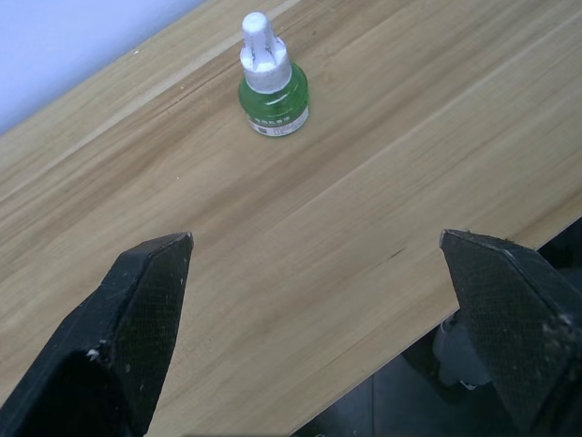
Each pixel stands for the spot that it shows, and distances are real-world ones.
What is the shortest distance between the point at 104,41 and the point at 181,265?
0.802 ft

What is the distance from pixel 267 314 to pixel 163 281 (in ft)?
0.48

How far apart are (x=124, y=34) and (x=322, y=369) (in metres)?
0.27

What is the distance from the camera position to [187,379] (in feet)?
0.69

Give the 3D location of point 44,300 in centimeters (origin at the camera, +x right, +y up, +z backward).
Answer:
(-15.5, -5.2, -23.2)

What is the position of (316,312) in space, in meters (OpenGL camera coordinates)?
(0.014, -0.054, -0.216)

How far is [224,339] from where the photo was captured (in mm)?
216

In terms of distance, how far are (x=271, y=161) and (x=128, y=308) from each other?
18.7 centimetres

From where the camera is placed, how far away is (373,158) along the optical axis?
0.783 ft

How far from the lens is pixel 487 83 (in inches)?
9.70

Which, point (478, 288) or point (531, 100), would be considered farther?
point (531, 100)

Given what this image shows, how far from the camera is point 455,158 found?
23.4 centimetres

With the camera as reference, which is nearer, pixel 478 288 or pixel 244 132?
pixel 478 288

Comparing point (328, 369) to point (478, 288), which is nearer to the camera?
point (478, 288)

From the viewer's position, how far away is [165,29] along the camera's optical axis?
0.28 m

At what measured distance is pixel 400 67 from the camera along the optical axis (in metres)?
0.26

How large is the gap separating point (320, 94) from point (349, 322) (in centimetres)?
15.1

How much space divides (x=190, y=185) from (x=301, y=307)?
0.347 feet

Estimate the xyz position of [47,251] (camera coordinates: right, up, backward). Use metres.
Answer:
(-0.160, -0.022, -0.241)

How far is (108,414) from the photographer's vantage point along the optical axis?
6.2 centimetres

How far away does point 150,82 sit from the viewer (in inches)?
10.70

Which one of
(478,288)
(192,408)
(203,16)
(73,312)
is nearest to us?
(73,312)

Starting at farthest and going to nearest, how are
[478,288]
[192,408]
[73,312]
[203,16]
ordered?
[203,16] > [192,408] > [478,288] > [73,312]
